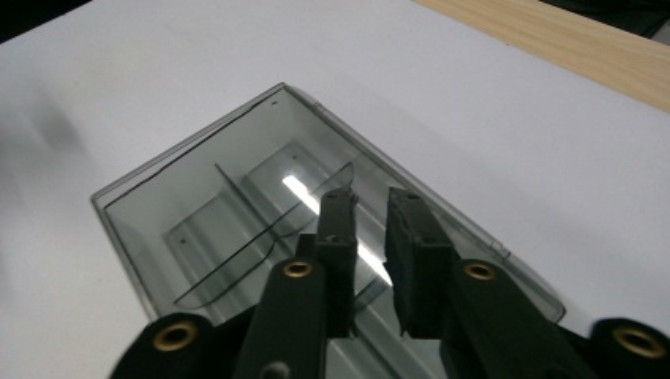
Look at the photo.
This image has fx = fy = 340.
Prompt: Guess how far pixel (136,180) is from the lens. No need to be exact. Reply in plain English.
Response: The camera sees pixel (136,180) at a depth of 24 centimetres.

Prompt: Order pixel (143,86) and pixel (492,169) by distance to the camera: which is closest? Reply in plain English.
Response: Comparing pixel (143,86) and pixel (492,169), the smaller distance from the camera belongs to pixel (492,169).

Prompt: Depth to pixel (206,93), please. No need to be exact. Reply in plain English.
Response: The depth of pixel (206,93) is 28 centimetres.

Prompt: hey which is further back, pixel (544,177) or pixel (572,49)
Reply in plain English.
Response: Given pixel (544,177) and pixel (572,49), the farther one from the lens is pixel (572,49).

Prompt: Can you tell how far pixel (525,185) is from the camera? No need to be exact. Reply in plain English.
Response: The distance from the camera to pixel (525,185) is 20 centimetres.

